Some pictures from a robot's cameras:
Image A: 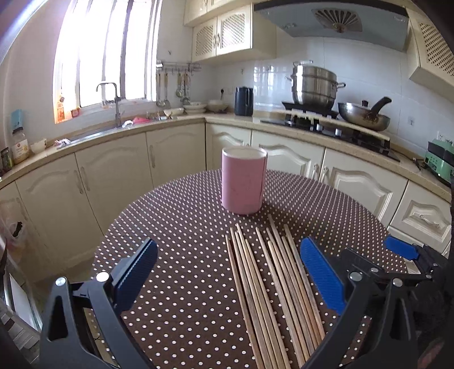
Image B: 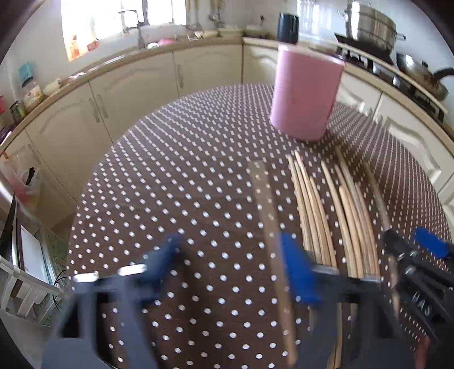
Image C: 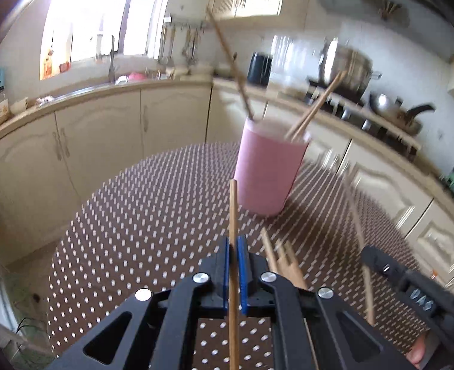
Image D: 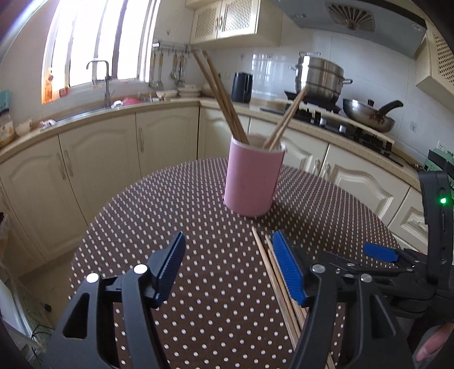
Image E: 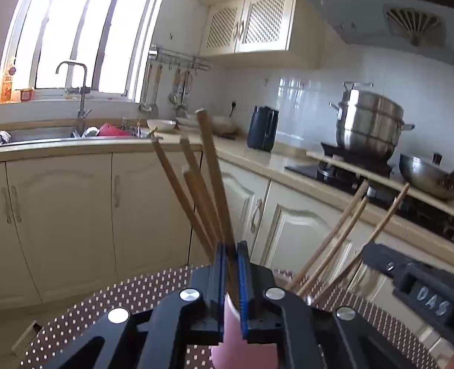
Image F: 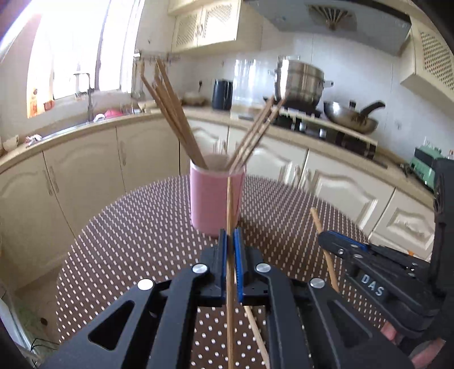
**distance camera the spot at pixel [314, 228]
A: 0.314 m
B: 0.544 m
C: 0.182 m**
A: 0.314 m

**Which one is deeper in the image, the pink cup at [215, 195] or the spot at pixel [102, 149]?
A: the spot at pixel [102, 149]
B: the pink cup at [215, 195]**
A: the spot at pixel [102, 149]

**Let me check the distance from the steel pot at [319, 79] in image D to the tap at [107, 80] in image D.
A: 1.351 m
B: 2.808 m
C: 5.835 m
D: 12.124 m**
A: 1.351 m

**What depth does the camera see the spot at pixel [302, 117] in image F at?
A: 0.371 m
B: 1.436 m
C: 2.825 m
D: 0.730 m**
D: 0.730 m

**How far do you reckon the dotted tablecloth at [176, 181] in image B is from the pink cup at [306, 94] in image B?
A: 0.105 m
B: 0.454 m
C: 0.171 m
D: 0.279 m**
C: 0.171 m

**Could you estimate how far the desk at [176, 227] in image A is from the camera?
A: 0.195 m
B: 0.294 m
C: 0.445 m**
B: 0.294 m

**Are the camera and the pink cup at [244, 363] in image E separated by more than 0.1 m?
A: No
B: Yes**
B: Yes

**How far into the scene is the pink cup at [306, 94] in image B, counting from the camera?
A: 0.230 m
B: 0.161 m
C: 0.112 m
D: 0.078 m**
B: 0.161 m

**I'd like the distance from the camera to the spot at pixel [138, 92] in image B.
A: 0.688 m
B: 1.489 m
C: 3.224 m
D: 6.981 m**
A: 0.688 m

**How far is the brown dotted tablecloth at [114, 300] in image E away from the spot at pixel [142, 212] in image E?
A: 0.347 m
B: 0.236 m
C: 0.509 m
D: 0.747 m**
D: 0.747 m

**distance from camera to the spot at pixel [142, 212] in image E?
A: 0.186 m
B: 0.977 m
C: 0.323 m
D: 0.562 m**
B: 0.977 m

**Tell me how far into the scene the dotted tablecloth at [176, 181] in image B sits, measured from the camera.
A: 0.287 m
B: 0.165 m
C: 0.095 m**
B: 0.165 m

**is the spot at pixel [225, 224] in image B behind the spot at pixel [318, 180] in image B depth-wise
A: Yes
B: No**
B: No

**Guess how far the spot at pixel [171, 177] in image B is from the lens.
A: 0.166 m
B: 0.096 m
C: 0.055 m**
A: 0.166 m

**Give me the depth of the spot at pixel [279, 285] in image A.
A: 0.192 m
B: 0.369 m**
A: 0.192 m

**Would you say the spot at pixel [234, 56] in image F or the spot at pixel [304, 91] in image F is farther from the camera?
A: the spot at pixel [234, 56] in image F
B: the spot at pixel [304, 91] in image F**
A: the spot at pixel [234, 56] in image F

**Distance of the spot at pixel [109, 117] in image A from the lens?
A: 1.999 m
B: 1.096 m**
B: 1.096 m

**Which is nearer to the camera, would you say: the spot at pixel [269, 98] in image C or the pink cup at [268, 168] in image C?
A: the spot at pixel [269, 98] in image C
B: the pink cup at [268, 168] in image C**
B: the pink cup at [268, 168] in image C

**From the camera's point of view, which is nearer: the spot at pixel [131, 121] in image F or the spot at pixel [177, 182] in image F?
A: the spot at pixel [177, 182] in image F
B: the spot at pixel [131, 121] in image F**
A: the spot at pixel [177, 182] in image F

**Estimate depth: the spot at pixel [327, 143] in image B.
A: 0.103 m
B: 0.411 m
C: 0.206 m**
C: 0.206 m

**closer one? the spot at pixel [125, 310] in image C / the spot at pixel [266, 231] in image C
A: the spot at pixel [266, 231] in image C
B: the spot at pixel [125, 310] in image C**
B: the spot at pixel [125, 310] in image C

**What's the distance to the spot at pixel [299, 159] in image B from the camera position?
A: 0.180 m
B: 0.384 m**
A: 0.180 m

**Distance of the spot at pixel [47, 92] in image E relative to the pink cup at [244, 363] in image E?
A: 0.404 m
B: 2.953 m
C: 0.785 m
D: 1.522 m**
D: 1.522 m

